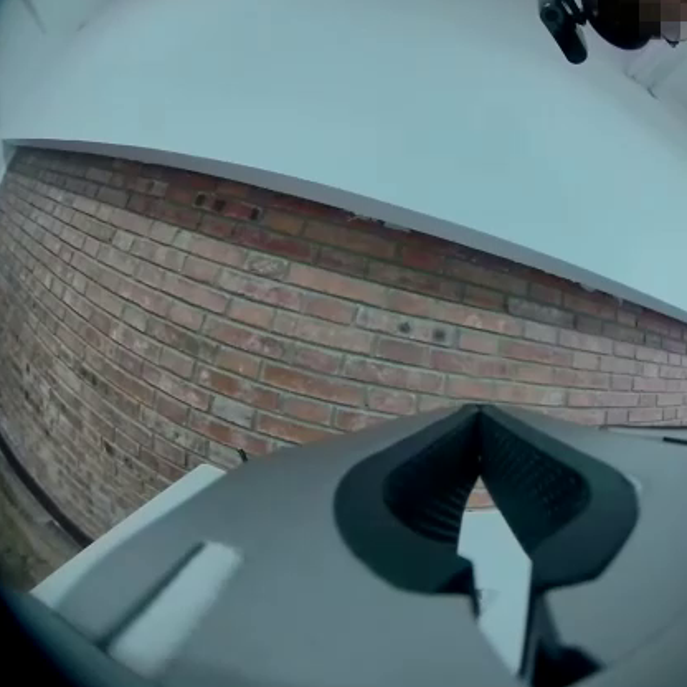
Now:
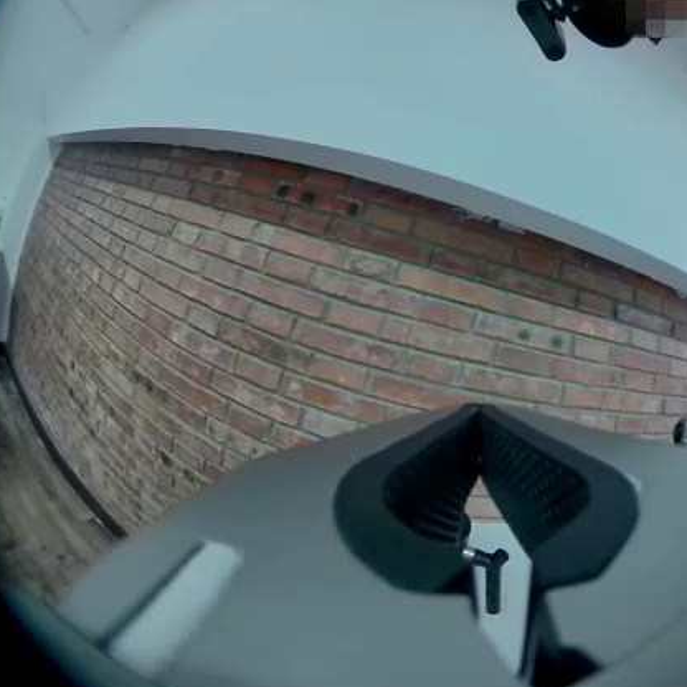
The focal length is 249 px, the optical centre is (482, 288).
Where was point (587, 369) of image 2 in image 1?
[473, 360]
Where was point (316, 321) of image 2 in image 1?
[220, 316]
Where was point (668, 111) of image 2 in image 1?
[579, 107]
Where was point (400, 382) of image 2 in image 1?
[289, 371]
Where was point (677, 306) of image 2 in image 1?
[582, 299]
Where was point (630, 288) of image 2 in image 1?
[523, 282]
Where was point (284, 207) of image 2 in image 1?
[200, 214]
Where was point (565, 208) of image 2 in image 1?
[430, 206]
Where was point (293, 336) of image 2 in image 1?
[203, 330]
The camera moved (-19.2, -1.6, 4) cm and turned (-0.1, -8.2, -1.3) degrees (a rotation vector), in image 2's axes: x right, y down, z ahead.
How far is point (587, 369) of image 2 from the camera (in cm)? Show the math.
In image 1: (473, 360)
Lens distortion: too large to triangulate
Depth ≈ 56.1 cm
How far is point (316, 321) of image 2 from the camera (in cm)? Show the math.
In image 1: (220, 316)
Lens distortion: too large to triangulate
Depth ≈ 45.1 cm
